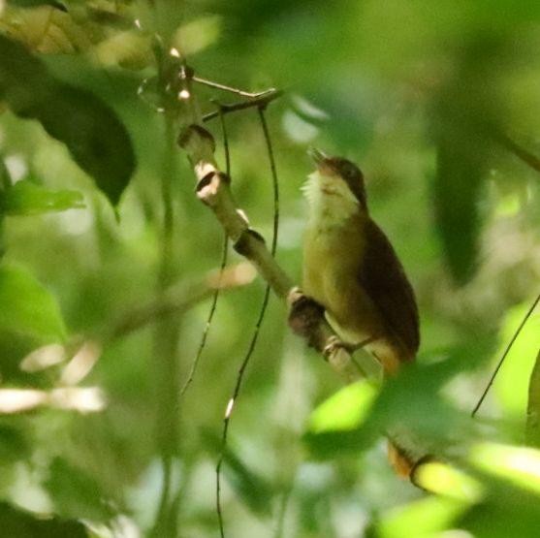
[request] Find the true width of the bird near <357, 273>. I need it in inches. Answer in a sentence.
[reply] The real width of the bird near <357, 273> is roughly 2.8 in.
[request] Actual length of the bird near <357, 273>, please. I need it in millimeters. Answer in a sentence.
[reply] The physical length of the bird near <357, 273> comes to roughly 235 mm.
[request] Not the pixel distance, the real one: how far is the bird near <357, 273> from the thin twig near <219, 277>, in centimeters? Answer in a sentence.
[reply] In the real scene, the bird near <357, 273> and the thin twig near <219, 277> are separated by 26.0 cm, point to point.
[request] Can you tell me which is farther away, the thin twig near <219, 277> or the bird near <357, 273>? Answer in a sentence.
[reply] Of the pair the thin twig near <219, 277> and the bird near <357, 273>, the one farther out is the bird.
